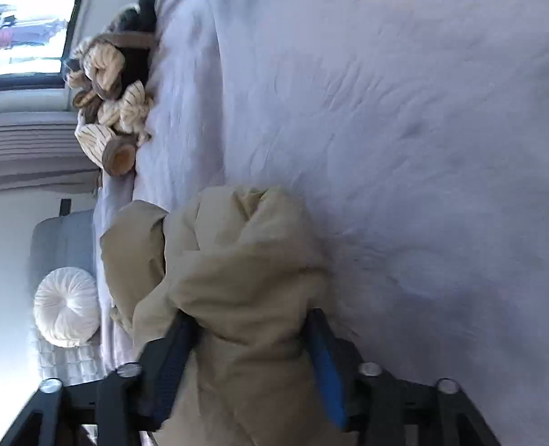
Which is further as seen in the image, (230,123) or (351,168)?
(230,123)

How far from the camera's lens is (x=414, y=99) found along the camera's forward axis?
98mm

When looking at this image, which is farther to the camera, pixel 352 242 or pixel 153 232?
pixel 153 232

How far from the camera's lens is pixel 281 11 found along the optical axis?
0.166 meters

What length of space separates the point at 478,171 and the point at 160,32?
2.124ft

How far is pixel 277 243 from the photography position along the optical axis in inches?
4.40

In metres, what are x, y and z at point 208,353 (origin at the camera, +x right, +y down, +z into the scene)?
(-0.028, 0.056, 0.107)

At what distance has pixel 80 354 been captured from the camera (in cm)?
89.3

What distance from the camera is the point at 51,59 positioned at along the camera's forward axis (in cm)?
114.5

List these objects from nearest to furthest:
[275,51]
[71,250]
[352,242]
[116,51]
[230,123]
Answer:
[352,242]
[275,51]
[230,123]
[116,51]
[71,250]

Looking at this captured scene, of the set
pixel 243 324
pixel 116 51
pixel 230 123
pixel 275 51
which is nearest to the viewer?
pixel 243 324

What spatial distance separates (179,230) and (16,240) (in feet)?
6.204

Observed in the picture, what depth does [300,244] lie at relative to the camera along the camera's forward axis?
0.117 metres

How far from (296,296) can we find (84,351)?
1263 mm

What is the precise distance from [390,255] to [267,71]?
0.152m

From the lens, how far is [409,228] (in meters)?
0.104

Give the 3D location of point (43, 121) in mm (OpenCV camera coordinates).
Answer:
(-1361, -661, 1159)

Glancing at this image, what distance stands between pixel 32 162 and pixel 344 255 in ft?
6.861

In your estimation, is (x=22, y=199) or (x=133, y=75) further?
(x=22, y=199)

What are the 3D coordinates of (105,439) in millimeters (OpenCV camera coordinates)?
(-40, 52, 42)

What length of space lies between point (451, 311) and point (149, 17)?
2.536 feet

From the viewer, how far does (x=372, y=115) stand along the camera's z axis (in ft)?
0.378

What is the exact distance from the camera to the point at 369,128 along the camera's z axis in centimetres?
11.8
